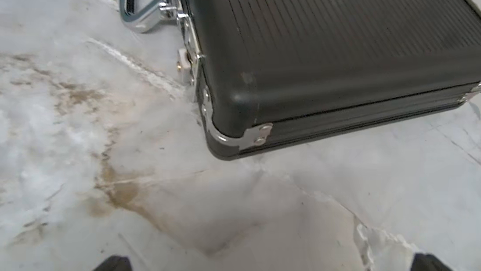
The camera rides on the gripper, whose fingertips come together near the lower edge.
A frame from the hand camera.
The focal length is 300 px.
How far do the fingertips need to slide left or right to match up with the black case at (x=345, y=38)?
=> Centering the tool tip on the black case at (x=345, y=38) calls for a sideways translation of 1.4 in to the right.
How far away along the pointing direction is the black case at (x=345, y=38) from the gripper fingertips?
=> Along where the gripper points, the separation between its tips and the black case at (x=345, y=38) is 3.5 in.
